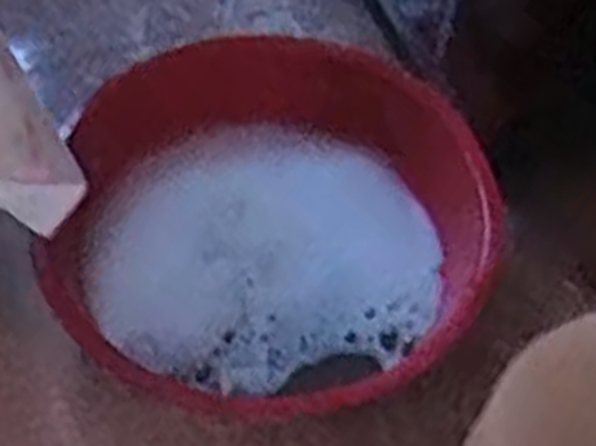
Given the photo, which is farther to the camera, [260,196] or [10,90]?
[260,196]

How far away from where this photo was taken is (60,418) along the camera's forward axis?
1.03m

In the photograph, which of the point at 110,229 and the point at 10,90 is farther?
the point at 110,229

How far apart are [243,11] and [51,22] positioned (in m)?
0.23

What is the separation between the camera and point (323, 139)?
3.729 feet

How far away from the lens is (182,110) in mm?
1122

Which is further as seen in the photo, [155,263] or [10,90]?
[155,263]

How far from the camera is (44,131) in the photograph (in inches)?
27.33

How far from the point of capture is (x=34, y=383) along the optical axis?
3.417ft

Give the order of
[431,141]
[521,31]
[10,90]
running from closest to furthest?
[10,90]
[521,31]
[431,141]

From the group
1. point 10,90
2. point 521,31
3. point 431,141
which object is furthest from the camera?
point 431,141

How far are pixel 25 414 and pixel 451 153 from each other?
44.7cm

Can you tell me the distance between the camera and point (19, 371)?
1046mm

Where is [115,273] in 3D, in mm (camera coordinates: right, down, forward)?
(-165, 46, 1055)

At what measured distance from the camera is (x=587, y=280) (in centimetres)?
116.7

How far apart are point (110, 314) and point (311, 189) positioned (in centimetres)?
23.1

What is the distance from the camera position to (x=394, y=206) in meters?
1.13

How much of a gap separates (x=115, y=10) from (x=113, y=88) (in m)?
0.29

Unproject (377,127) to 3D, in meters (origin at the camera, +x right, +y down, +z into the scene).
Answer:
(0.075, -0.090, 1.112)

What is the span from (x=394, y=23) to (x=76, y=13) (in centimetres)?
38.7

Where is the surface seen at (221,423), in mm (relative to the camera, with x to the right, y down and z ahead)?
(-67, 175, 1023)

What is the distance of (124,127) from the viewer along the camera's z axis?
1.13 meters

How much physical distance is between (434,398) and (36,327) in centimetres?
36.6
